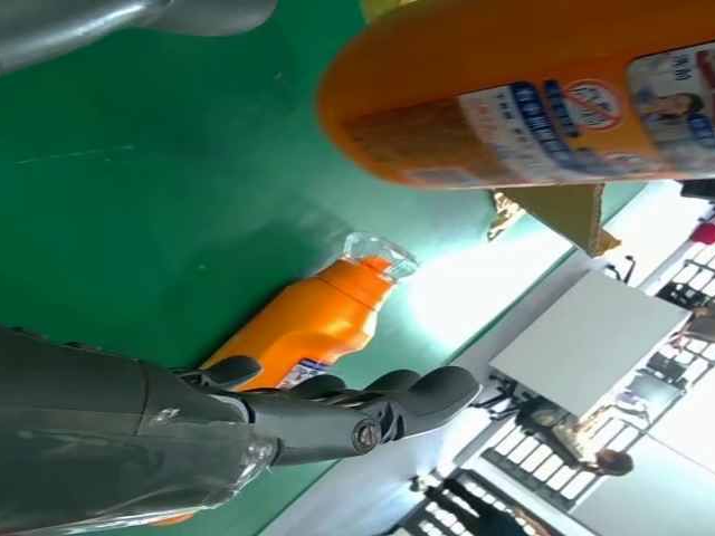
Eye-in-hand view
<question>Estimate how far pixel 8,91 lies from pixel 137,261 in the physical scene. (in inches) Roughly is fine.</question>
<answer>roughly 5 inches</answer>
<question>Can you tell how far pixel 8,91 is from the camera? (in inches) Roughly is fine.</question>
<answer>roughly 8 inches</answer>
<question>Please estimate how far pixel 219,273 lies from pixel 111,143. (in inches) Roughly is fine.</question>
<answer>roughly 5 inches</answer>
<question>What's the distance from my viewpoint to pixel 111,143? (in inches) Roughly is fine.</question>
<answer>roughly 10 inches</answer>
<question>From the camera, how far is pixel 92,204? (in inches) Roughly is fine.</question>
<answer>roughly 10 inches</answer>
